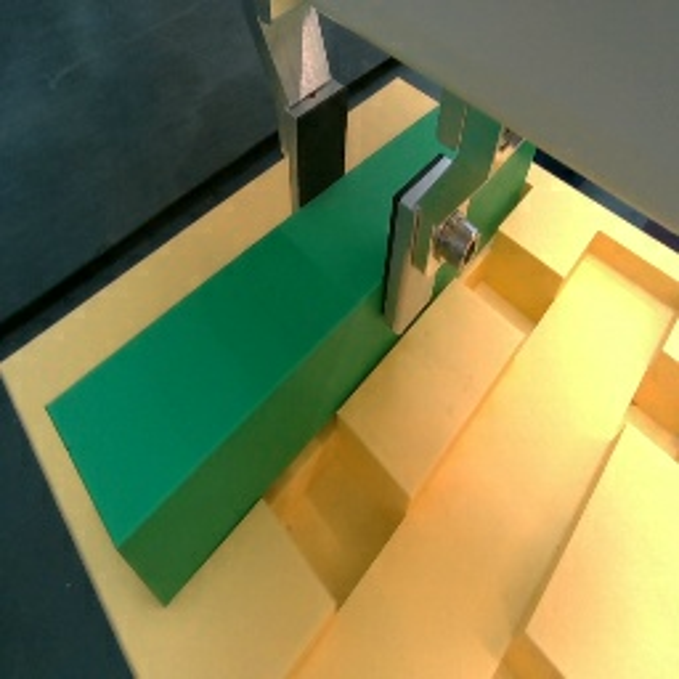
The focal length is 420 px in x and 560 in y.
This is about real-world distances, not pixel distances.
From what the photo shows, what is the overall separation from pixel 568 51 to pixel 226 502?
0.10m

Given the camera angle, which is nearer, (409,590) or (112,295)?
(409,590)

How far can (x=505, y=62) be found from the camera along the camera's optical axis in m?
0.06

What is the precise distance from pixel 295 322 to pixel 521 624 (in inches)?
3.62

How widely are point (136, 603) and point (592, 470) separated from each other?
151 mm

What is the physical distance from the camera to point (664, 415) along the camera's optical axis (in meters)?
0.17

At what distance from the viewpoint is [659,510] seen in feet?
0.42

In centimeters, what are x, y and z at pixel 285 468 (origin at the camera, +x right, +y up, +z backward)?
(-1.5, -3.0, -13.3)

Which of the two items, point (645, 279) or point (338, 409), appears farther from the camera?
point (645, 279)

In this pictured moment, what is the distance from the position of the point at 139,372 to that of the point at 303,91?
7.9 cm

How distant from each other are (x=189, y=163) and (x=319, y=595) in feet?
0.75

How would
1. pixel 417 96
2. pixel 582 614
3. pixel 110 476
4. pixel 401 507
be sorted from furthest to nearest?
pixel 417 96 > pixel 401 507 > pixel 582 614 > pixel 110 476

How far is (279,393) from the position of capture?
109mm

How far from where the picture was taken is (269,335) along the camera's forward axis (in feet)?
0.38

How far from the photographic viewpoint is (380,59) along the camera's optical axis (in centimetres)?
34.9

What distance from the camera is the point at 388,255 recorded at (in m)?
0.12

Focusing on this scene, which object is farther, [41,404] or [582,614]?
[41,404]

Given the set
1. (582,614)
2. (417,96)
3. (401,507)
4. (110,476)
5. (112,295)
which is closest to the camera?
(110,476)

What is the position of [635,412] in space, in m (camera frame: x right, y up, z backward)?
(0.127, -0.022, -0.172)

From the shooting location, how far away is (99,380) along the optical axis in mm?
105

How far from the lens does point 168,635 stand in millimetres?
111

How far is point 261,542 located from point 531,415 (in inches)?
4.09

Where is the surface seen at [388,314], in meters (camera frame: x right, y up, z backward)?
(0.018, 0.007, -0.131)
